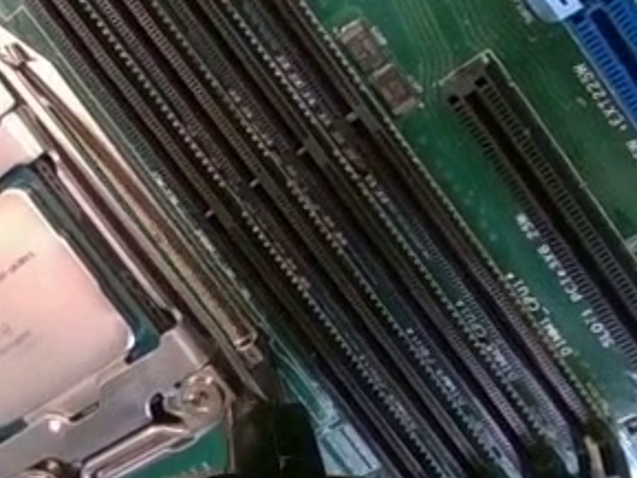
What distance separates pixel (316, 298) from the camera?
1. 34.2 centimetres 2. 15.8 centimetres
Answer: 2.
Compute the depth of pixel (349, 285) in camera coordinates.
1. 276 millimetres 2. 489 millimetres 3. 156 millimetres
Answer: 3.
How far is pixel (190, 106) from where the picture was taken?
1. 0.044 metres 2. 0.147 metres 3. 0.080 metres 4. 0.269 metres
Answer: 2.
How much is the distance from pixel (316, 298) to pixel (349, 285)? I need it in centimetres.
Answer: 0.7 centimetres
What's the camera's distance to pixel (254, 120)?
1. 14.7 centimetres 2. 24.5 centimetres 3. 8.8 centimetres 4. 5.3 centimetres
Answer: 1.
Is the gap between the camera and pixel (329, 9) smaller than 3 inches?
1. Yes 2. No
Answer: 2.
